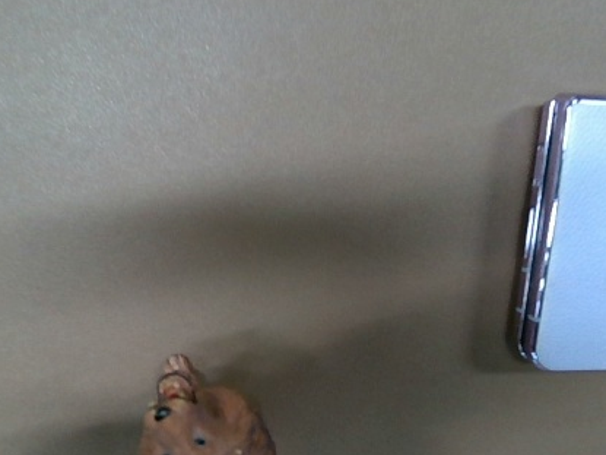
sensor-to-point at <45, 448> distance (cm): 17.9
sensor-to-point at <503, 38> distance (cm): 18.4
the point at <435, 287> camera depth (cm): 19.2
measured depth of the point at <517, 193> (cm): 19.2
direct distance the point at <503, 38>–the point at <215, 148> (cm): 9.4
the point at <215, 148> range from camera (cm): 17.5
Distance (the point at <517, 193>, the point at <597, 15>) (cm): 5.8
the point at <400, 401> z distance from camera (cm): 19.6
